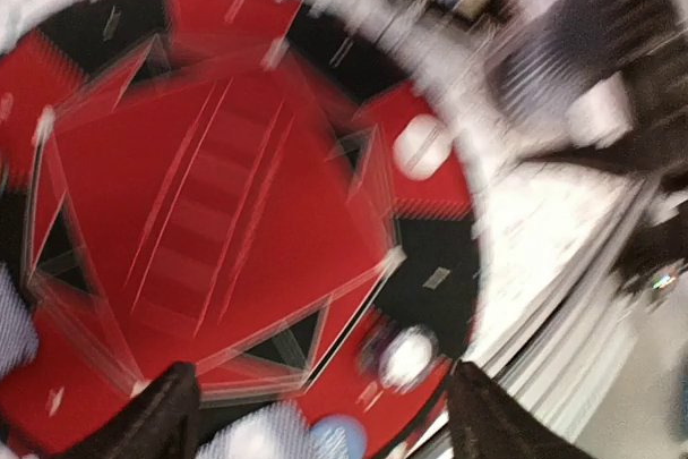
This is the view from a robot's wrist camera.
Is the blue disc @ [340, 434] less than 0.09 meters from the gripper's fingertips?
no
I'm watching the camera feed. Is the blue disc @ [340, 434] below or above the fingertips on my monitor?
below
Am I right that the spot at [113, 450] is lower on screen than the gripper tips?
yes
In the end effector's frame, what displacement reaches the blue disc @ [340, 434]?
right by 0.012 meters / down by 0.171 meters / forward by 0.076 meters
